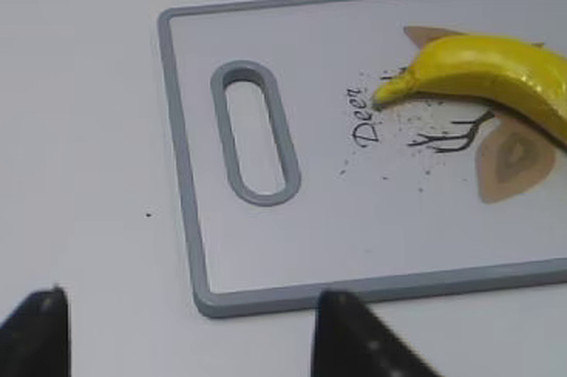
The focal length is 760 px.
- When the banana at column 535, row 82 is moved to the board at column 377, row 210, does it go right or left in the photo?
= left
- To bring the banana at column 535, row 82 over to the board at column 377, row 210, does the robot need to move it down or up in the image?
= down
